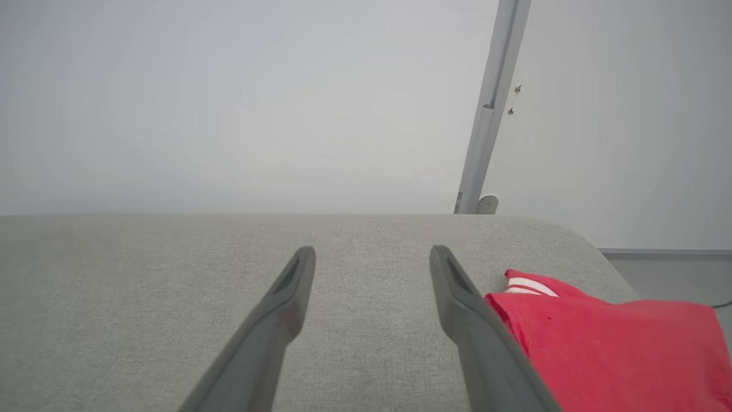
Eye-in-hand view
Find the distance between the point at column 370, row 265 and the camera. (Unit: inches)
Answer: 12.7
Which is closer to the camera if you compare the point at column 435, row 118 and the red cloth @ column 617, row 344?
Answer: red cloth @ column 617, row 344
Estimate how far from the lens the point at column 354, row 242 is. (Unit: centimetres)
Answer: 35.7
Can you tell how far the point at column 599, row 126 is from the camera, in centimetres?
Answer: 57.7
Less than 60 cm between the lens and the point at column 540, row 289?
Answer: yes
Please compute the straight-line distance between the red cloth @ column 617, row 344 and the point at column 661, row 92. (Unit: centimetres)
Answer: 61.8
